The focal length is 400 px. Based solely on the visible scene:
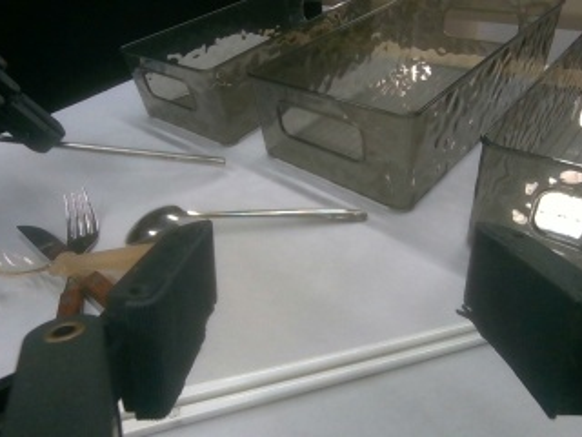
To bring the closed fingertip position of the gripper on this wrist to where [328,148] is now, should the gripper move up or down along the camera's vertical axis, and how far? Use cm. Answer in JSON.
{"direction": "up", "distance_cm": 6.0}

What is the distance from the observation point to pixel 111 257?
10.44 inches

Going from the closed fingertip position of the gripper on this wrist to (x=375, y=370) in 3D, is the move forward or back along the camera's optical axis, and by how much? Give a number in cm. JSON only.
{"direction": "forward", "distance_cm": 8.6}

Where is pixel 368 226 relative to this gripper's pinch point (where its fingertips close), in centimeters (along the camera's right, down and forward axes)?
(4.2, -0.1, 16.5)

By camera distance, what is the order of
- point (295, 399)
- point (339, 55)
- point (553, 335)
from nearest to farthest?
point (553, 335)
point (295, 399)
point (339, 55)

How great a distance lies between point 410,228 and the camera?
268 mm

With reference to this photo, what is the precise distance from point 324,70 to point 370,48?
0.074 meters

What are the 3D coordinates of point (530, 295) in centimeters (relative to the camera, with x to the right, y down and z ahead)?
(4.7, 1.5, 7.6)

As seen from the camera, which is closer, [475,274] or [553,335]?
[553,335]

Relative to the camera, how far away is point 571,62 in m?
0.288

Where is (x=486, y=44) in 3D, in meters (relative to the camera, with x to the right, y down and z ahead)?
(0.212, -0.188, 0.418)

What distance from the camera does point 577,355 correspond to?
0.067m

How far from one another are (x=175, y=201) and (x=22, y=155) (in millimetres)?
220

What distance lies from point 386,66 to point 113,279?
36.0cm

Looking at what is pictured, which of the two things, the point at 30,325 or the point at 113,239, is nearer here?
the point at 30,325

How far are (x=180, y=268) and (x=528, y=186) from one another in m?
0.185

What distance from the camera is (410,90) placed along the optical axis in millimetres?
420

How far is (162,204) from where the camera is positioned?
331 mm

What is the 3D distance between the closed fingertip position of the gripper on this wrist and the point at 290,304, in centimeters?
13.3

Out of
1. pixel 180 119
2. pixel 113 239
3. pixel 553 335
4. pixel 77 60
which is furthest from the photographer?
pixel 77 60

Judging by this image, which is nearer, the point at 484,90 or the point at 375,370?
the point at 375,370

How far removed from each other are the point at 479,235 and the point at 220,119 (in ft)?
1.029

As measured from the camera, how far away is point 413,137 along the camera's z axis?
0.240 m

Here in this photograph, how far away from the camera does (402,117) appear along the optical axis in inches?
9.11

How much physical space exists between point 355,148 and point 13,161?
363 mm

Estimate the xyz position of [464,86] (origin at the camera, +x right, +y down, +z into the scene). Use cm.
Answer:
(11.8, -8.9, 26.2)

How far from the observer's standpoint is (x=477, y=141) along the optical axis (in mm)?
320
